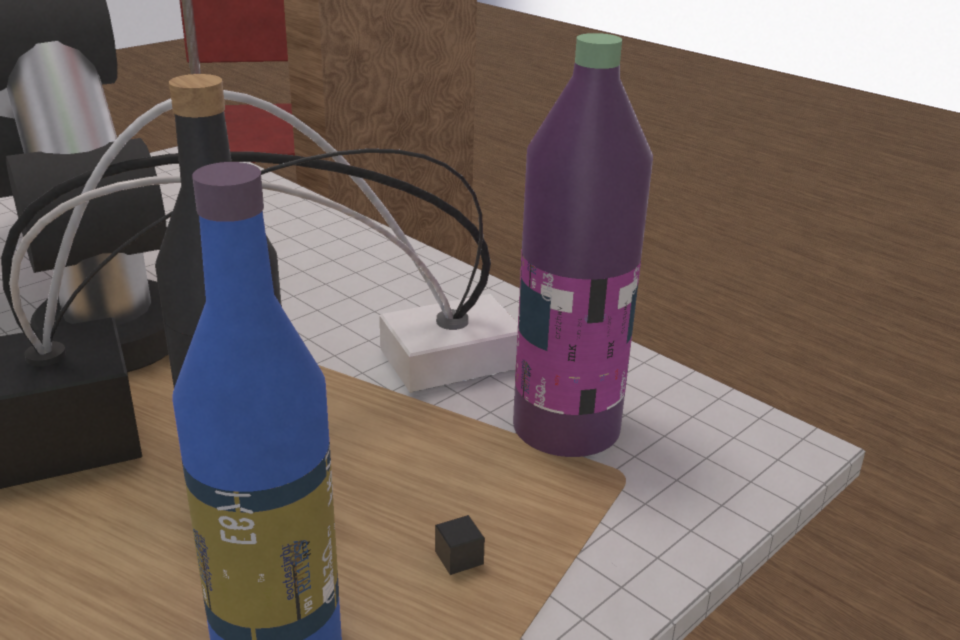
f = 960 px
| deeper of point <226, 244> and the block @ <459, 544> | the block @ <459, 544> |
| greater camera distance (point <510, 259>, the bottle @ <581, 259>) | point <510, 259> |
| depth reading for point <284, 535> | 49 centimetres |
